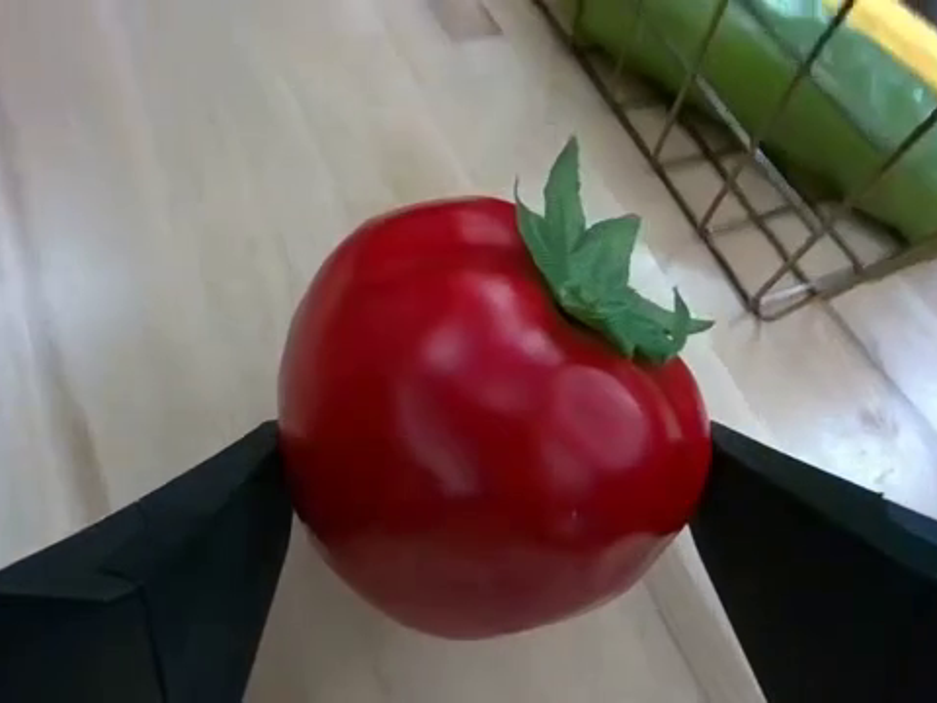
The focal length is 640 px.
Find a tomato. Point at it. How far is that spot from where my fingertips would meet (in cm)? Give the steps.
Where the fingertips would meet: at (504, 455), depth: about 10.9 cm
Tomato: at (496, 448), depth: about 7.6 cm
Ahead = object depth - fingertip depth = 7.6 - 10.9 = -3.3 cm
Right of the fingertips: about -0.4 cm
Down from the fingertips: about -0.6 cm
Total distance = sqrt(ahead^2 + right^2 + down^2) = sqrt((-3.3)^2 + (-0.4)^2 + (-0.6)^2) = 3.4 cm
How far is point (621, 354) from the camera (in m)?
0.082
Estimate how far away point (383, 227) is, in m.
0.091
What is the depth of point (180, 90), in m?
0.188
